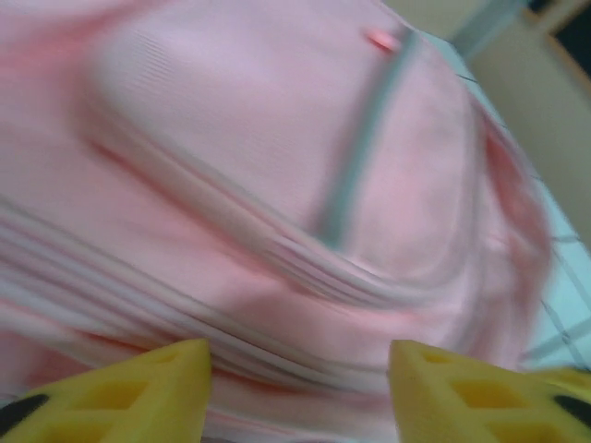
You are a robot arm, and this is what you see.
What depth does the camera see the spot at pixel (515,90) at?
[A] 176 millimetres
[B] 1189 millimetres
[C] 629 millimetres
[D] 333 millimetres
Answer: C
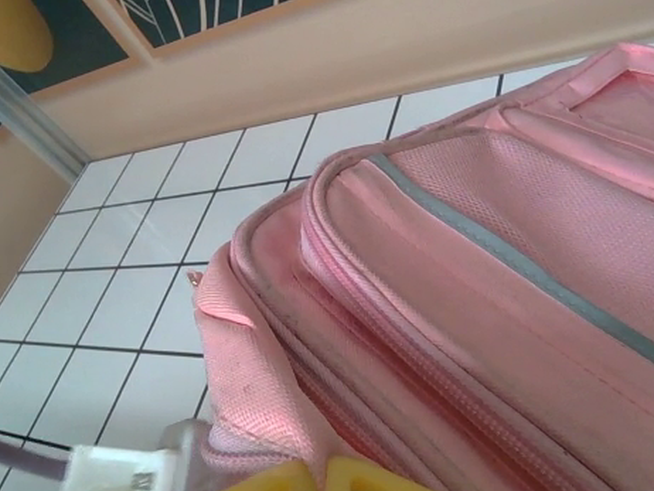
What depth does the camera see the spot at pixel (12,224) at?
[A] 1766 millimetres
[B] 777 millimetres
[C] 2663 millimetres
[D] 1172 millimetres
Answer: B
